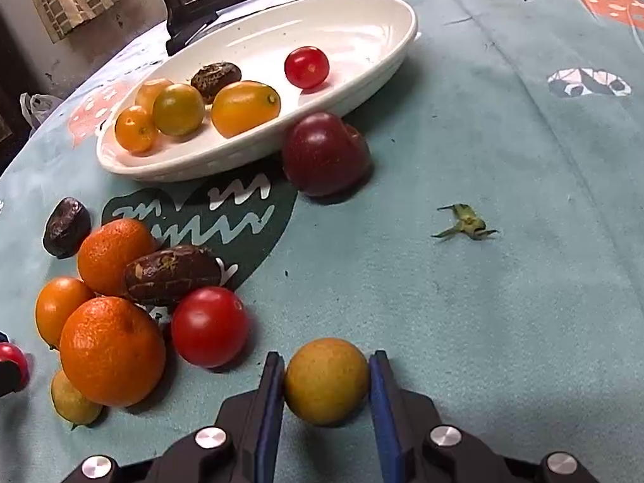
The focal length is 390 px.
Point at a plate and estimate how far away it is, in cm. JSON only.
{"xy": [364, 33], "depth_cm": 27.2}
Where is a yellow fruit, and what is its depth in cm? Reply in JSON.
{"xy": [177, 114], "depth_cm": 23.8}
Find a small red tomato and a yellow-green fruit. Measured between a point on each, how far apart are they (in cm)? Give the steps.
Small red tomato: pixel (209, 325), depth ~ 13.4 cm
Yellow-green fruit: pixel (325, 376), depth ~ 11.0 cm
Offset in the image plane ~ 4.3 cm
Depth offset = 13.4 - 11.0 = 2.4 cm
Straight-line distance = sqrt(offset in the image plane**2 + depth offset**2) = sqrt(4.3**2 + 2.4**2) = 4.9 cm
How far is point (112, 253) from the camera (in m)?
0.170
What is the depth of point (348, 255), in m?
0.159
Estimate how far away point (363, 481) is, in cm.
10.6
